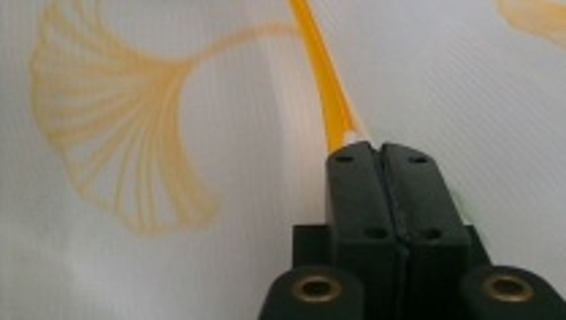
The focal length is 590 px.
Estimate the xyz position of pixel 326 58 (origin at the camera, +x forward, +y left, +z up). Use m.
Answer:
(0.150, -0.011, 0.026)

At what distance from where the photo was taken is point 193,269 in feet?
0.37

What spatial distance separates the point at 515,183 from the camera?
0.441 feet

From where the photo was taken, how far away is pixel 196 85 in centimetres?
13.9

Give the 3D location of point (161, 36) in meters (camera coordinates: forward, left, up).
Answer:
(0.143, 0.029, 0.030)

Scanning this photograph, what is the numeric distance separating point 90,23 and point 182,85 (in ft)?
0.09

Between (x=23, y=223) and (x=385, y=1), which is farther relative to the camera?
(x=385, y=1)

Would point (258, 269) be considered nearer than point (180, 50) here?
Yes

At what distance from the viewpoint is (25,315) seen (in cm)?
10.7

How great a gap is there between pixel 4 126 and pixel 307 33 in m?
0.07

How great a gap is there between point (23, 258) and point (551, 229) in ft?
0.36

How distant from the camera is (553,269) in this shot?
0.383 feet

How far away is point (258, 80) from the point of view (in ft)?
0.47

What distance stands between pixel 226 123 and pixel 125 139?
22 mm

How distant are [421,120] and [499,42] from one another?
1.23 inches

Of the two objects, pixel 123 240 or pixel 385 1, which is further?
pixel 385 1

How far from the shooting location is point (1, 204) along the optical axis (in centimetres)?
13.5

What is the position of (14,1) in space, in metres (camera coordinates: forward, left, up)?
(0.151, 0.066, 0.040)

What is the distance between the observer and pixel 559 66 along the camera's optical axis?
0.14 meters

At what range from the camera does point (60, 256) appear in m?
0.12
